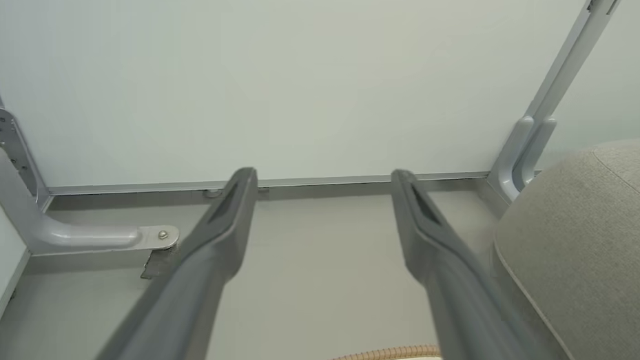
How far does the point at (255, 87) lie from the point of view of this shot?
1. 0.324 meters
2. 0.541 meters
2. 0.541 meters

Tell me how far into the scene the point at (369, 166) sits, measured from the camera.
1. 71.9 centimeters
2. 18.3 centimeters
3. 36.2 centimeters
1. 71.9 centimeters

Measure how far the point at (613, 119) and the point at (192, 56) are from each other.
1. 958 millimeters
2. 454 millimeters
1. 958 millimeters

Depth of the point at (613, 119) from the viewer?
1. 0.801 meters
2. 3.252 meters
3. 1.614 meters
1. 0.801 meters

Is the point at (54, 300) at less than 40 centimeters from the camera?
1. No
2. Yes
1. No

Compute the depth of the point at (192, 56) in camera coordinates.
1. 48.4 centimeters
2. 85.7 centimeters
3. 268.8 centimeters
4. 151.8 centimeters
1. 48.4 centimeters

